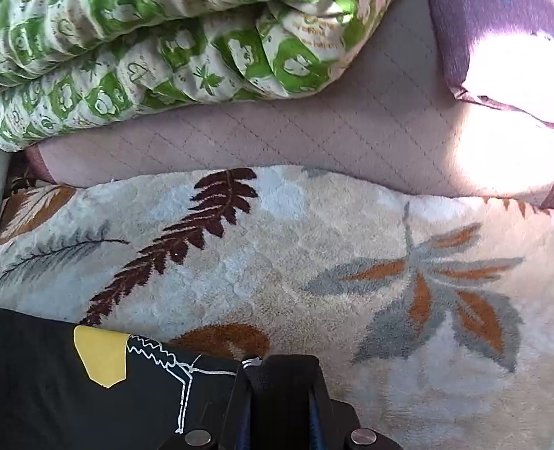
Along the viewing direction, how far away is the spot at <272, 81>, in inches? ~7.9 inches.
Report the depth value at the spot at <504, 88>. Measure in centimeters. ~19.0 centimeters.
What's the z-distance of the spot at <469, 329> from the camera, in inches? ~7.4 inches.
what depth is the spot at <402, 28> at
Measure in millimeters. ~219 millimeters.
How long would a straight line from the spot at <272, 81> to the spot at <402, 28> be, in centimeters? ~12.6 centimeters.
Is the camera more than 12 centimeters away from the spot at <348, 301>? Yes.
